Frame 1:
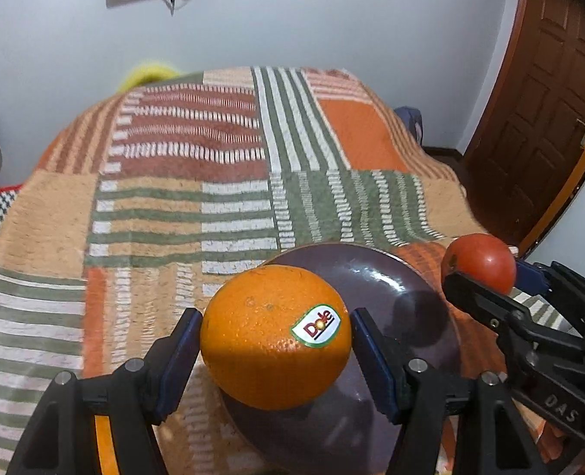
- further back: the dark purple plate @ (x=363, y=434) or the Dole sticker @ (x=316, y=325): the dark purple plate
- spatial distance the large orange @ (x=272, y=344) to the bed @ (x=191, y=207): 0.22 m
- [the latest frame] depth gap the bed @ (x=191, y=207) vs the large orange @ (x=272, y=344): 0.19 m
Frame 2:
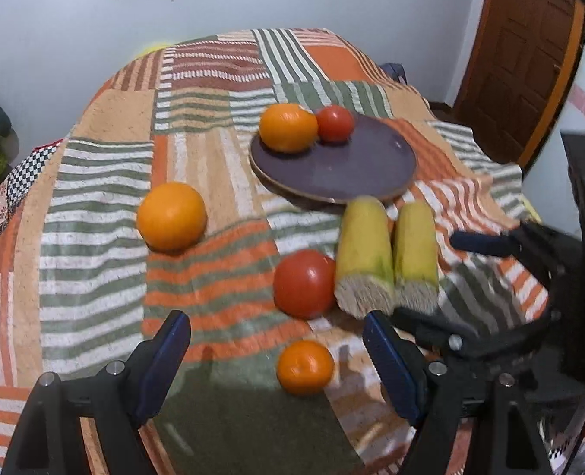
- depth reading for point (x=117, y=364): 0.07 m
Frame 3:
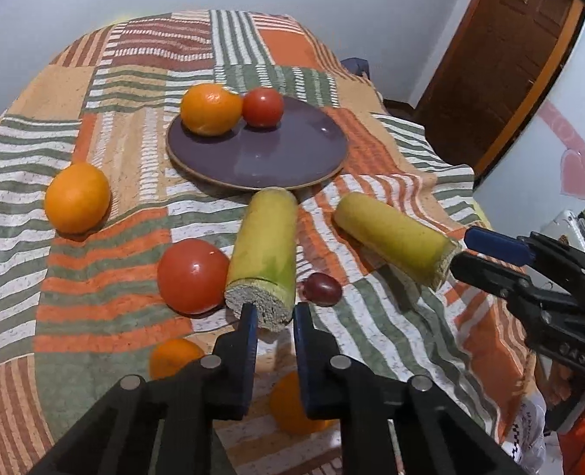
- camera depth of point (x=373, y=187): 0.25 m
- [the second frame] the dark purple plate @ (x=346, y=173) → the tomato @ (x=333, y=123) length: 0.07 m
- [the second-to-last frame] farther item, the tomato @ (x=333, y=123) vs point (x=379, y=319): the tomato @ (x=333, y=123)
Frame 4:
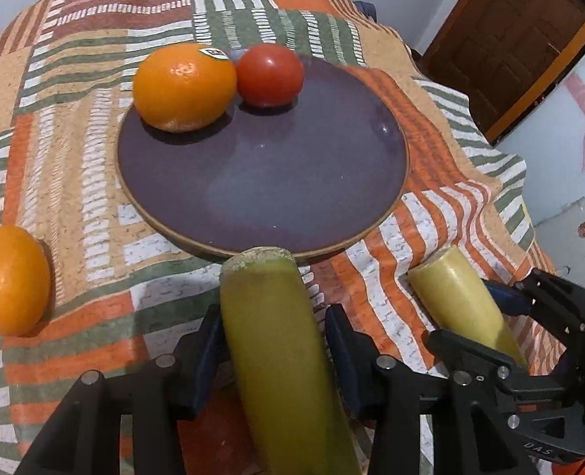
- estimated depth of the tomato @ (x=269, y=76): 0.15 m
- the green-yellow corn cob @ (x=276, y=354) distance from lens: 0.09 m
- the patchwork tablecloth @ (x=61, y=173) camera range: 0.13 m
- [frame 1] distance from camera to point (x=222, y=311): 0.10 m
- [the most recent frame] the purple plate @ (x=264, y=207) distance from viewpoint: 0.14 m
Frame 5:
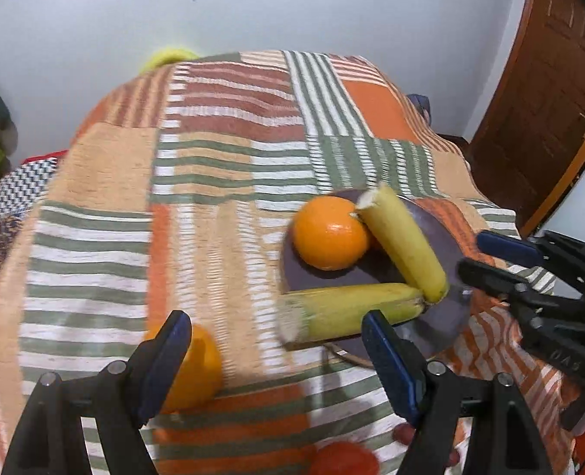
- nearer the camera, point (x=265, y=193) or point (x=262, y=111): point (x=265, y=193)
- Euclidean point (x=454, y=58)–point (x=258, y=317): 1.90 m
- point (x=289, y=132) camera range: 0.35 m
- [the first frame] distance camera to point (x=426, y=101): 1.37 m
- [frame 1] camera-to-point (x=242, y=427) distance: 0.13 m
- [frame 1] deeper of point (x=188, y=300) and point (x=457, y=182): point (x=457, y=182)
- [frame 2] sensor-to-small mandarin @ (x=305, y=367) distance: 0.14 m
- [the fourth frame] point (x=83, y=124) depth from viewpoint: 0.14 m
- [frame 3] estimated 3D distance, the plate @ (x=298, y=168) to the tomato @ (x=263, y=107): 0.09 m
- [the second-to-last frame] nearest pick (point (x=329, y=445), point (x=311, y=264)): point (x=329, y=445)
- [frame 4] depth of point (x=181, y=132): 0.16 m
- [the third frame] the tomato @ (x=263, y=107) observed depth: 0.27 m
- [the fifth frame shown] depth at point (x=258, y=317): 0.20 m
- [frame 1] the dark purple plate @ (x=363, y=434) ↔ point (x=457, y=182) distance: 0.43 m
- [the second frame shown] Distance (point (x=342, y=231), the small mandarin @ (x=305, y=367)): 0.10 m
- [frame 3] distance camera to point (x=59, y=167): 0.20 m
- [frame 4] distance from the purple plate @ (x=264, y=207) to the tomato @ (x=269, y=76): 0.09 m
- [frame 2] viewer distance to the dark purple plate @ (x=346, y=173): 0.28 m
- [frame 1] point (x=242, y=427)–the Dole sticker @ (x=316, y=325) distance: 0.10 m
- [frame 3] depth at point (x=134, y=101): 0.29 m
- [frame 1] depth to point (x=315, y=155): 0.33 m
